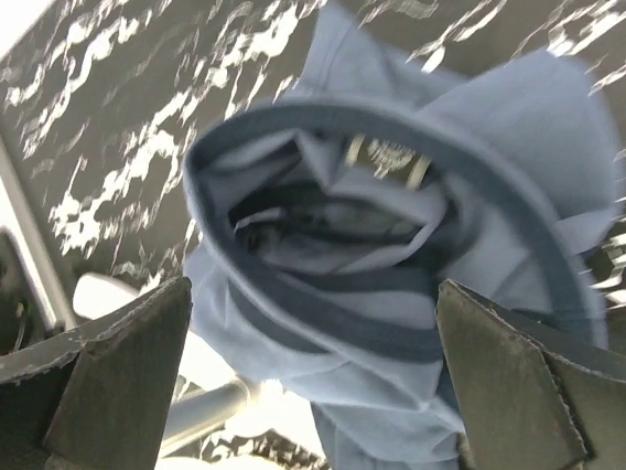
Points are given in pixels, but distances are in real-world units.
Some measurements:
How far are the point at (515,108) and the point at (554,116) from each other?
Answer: 0.8 in
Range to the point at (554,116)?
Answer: 9.0 in
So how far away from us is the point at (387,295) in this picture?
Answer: 8.1 in
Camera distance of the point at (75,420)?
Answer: 3.1 in
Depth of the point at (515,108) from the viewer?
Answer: 9.4 in
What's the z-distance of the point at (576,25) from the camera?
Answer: 10.8 in
